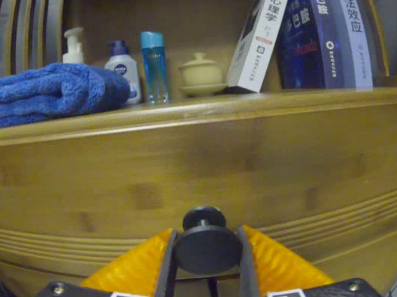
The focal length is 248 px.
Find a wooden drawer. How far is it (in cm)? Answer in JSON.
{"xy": [203, 172], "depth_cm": 15.0}
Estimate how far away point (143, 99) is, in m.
0.461
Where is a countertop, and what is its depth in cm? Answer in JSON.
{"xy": [324, 98], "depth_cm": 15.2}
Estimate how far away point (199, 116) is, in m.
0.147
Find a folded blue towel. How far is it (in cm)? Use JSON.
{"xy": [44, 94], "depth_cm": 19.6}
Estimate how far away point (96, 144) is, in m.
0.143
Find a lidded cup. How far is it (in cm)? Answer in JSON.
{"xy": [200, 76], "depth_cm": 38.0}
